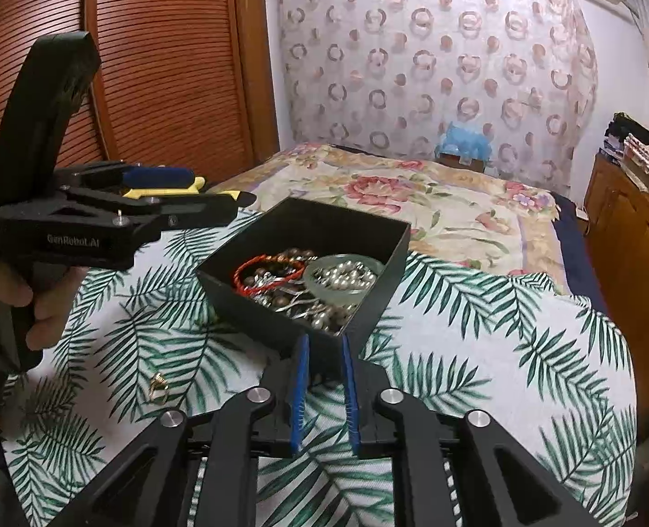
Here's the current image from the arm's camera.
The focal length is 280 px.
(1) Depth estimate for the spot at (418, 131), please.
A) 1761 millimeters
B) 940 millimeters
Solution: A
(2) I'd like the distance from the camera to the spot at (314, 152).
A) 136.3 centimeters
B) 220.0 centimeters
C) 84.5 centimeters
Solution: A
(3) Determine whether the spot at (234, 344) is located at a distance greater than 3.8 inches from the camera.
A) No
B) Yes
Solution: B
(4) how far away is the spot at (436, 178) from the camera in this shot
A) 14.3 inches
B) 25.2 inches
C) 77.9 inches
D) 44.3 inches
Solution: D
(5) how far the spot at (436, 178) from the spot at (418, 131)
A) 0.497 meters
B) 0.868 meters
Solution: B
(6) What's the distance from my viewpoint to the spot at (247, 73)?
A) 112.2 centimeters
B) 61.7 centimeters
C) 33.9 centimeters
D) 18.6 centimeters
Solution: A
